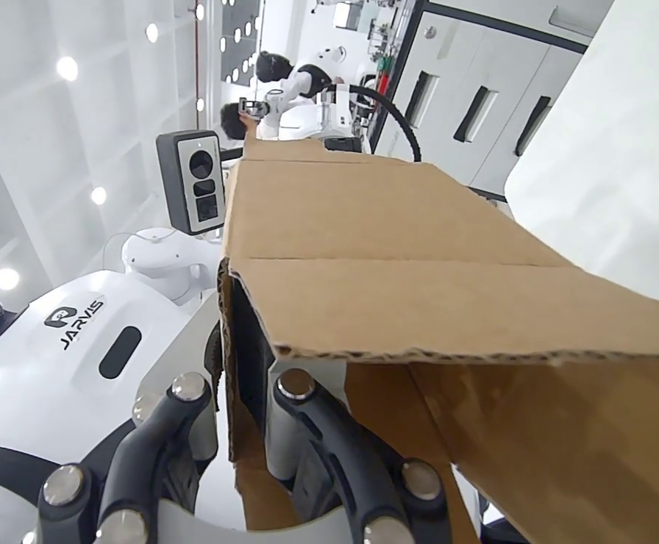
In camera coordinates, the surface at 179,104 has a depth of 219.9in.
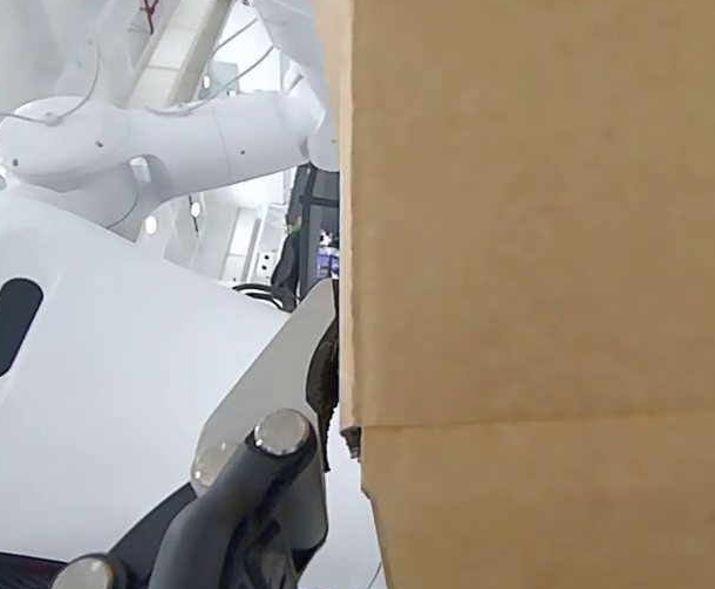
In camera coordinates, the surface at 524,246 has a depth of 2.9in.
